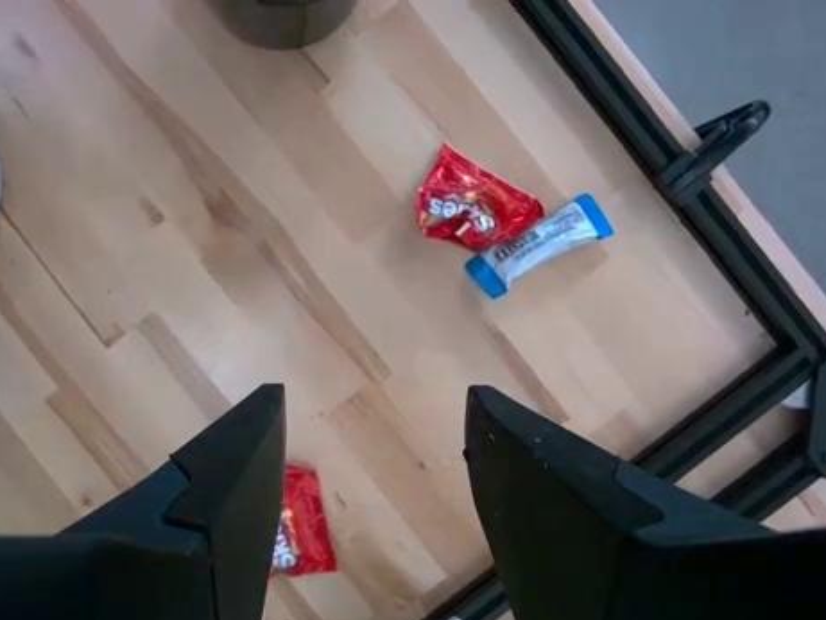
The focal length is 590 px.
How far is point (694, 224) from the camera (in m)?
0.381
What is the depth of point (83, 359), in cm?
40.0
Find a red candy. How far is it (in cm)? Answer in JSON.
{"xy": [472, 198], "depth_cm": 37.8}
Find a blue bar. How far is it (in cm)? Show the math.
Position in the image: (538, 244)
Opposite edges: (474, 282), (601, 211)
Apparent size = √((601 − 474)² + (282 − 211)²) = 145 px
Physical size ≈ 9.4 cm
Depth = focal length × physical size ÷ apparent size = 590 × 9.4 ÷ 145 = 38.2 cm
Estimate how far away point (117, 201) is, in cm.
39.7
